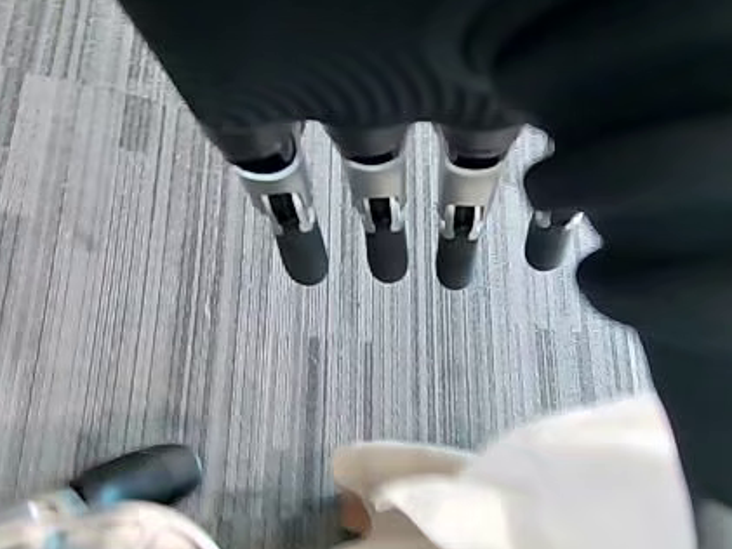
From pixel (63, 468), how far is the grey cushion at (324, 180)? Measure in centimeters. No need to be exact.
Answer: Not in view.
Is there a striped grey carpet in this image?
Answer: Yes.
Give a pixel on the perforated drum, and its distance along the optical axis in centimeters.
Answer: Not in this picture.
